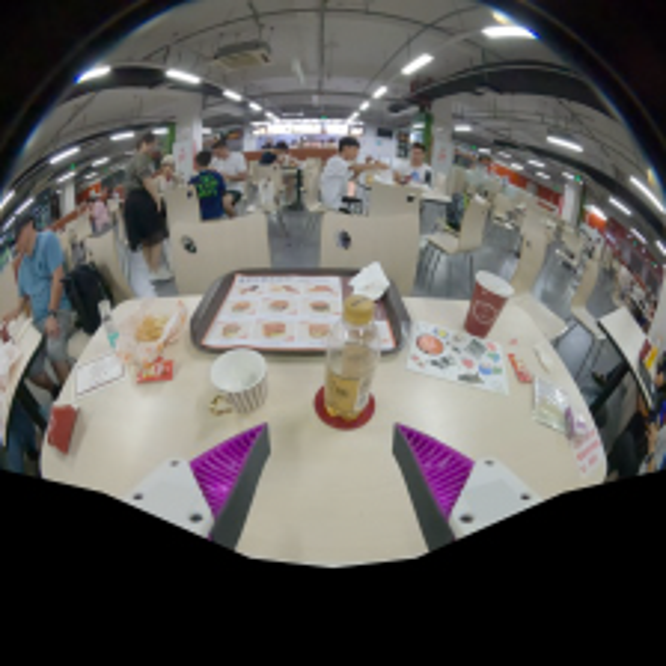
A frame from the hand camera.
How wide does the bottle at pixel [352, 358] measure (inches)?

1.9 in.

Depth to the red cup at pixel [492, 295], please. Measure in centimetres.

43.7 cm.

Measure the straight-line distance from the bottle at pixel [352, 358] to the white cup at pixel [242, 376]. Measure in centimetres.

19.8 cm.

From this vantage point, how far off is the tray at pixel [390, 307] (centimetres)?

53.4 cm.

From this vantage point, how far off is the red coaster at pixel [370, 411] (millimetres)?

363 mm.

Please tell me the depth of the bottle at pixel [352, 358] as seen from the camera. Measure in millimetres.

260 mm.

